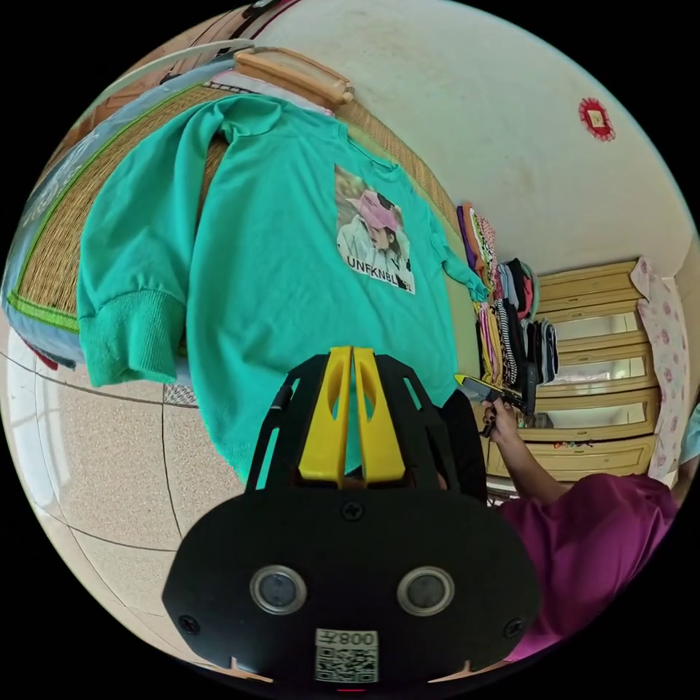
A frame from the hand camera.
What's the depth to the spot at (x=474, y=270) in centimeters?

108.9 cm

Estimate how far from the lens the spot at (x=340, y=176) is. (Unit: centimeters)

38.1 cm

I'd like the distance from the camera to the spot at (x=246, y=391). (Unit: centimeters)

21.9 cm

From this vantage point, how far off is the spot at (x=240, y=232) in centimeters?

22.3 cm

